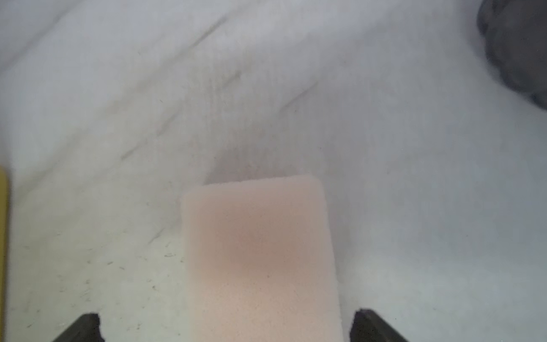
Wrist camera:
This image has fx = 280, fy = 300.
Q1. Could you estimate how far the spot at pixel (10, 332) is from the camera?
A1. Roughly 15 centimetres

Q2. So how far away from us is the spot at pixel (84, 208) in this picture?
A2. Roughly 16 centimetres

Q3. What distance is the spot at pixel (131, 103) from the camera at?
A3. Roughly 17 centimetres

